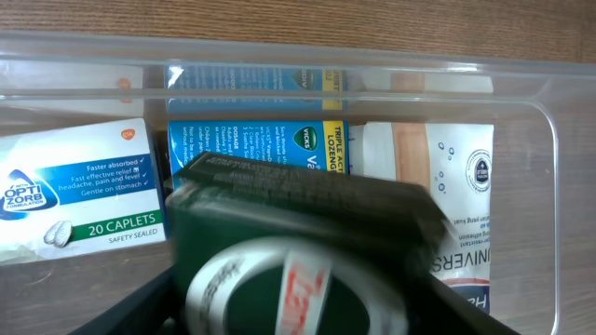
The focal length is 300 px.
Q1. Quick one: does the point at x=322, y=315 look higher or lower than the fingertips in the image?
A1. lower

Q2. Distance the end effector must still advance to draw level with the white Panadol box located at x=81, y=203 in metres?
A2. about 0.022m

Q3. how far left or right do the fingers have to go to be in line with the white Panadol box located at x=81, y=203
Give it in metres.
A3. 0.079m left

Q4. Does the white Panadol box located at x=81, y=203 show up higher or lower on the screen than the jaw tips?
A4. higher

